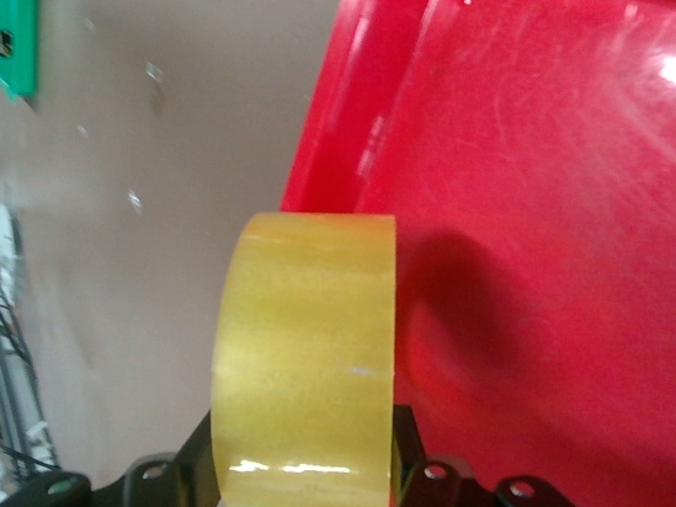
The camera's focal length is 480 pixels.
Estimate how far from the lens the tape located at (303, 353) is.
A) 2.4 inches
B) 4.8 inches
B
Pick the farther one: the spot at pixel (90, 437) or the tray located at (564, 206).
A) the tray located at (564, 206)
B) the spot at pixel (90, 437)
B
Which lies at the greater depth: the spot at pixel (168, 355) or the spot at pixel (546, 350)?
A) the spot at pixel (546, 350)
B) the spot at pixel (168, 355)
B
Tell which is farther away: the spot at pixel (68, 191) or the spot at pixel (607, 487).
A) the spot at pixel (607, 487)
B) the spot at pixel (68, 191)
B
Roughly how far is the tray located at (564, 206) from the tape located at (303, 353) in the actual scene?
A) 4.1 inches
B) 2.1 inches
A
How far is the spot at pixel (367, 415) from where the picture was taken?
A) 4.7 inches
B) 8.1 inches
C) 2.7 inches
A
